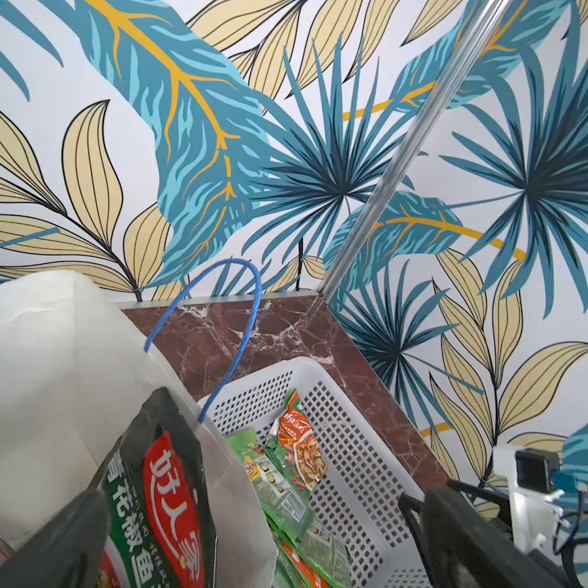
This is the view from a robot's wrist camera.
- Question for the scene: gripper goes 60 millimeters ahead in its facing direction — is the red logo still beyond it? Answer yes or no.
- Yes.
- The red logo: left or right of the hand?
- That's left.
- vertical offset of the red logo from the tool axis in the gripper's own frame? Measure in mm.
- Offset is 152 millimeters down.
